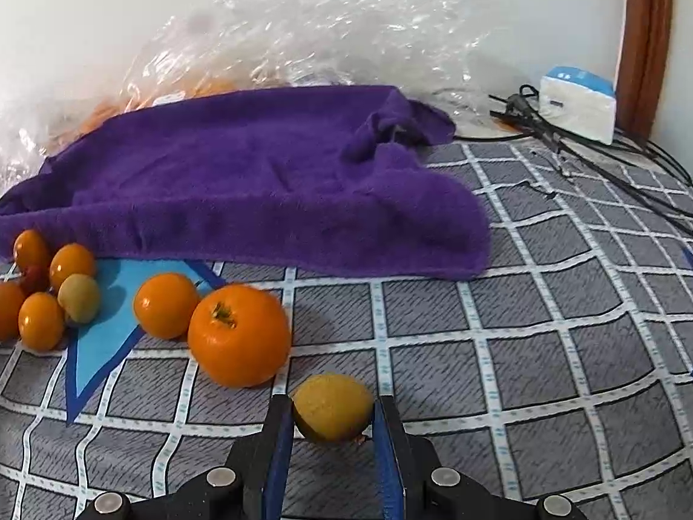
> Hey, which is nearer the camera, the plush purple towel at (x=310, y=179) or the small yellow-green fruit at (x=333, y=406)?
The small yellow-green fruit
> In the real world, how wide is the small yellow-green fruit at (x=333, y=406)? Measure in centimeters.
2.4 cm
